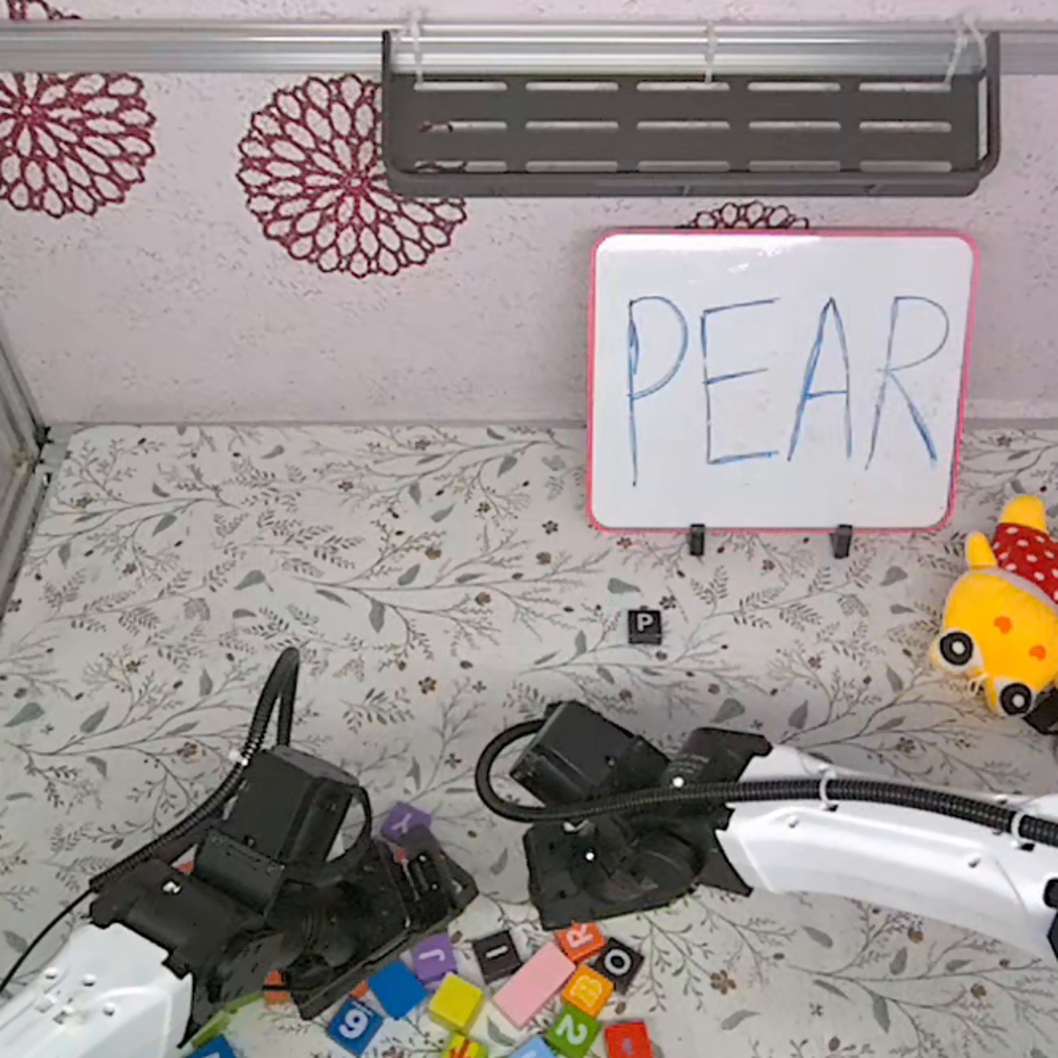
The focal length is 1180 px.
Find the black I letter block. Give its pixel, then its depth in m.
(497, 955), 0.874 m
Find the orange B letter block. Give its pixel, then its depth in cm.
(586, 988), 85.4 cm
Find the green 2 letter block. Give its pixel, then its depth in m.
(573, 1031), 0.839 m
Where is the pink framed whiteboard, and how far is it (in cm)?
(753, 368), 108.3 cm
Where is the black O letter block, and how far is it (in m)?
(621, 963), 0.872 m
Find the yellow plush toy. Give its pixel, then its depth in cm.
(1015, 621), 99.7 cm
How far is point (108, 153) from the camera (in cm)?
103.7
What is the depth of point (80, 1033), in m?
0.525
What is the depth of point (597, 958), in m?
0.875
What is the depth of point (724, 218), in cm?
110.5
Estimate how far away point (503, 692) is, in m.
1.042
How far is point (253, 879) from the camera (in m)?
0.652
